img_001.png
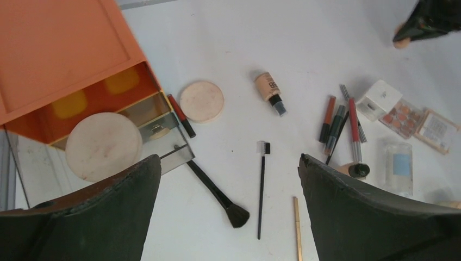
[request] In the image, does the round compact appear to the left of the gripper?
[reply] yes
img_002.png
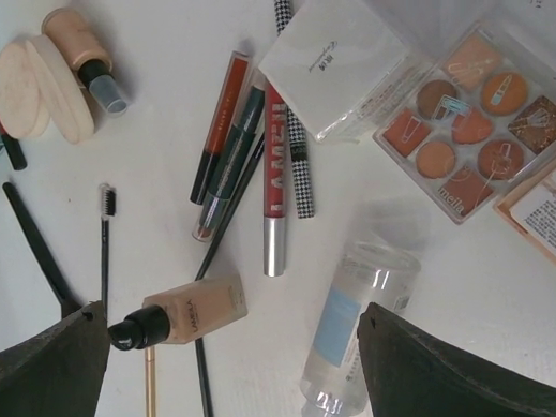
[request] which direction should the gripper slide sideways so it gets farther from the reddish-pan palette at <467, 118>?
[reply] left
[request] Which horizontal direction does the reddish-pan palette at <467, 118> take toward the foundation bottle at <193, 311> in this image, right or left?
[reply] left
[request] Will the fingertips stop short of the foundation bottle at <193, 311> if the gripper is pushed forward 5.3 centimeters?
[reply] yes
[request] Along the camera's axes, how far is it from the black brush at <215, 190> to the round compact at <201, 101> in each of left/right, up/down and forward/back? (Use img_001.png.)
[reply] left 3 centimeters, up 17 centimeters, forward 5 centimeters
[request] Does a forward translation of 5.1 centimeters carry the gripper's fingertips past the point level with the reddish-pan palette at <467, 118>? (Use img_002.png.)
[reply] no
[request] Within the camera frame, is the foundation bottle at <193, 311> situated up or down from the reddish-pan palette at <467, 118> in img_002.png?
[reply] down
